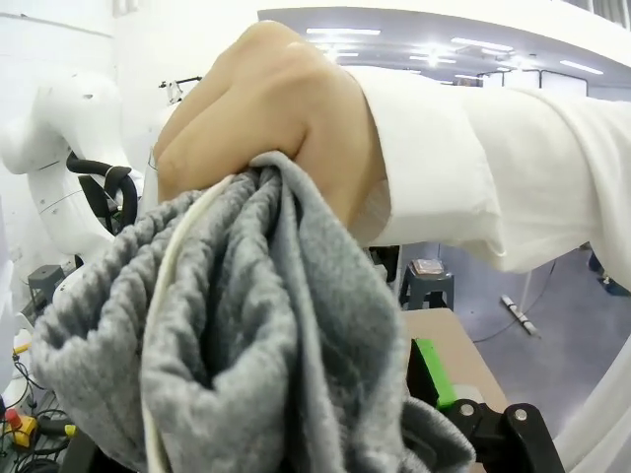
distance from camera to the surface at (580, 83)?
Maybe 398.9 cm.
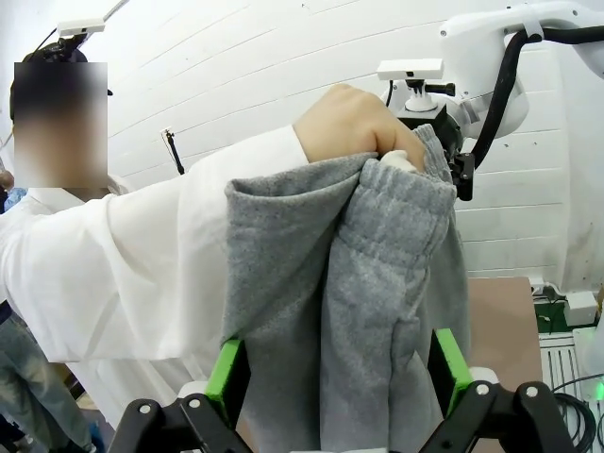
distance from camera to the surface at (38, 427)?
Maybe 130.2 cm.
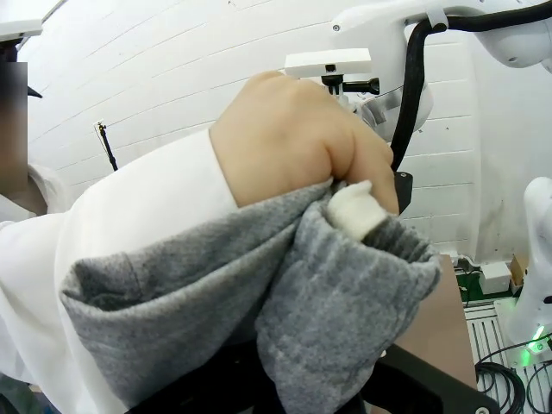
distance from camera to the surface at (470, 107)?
Maybe 136.3 cm.
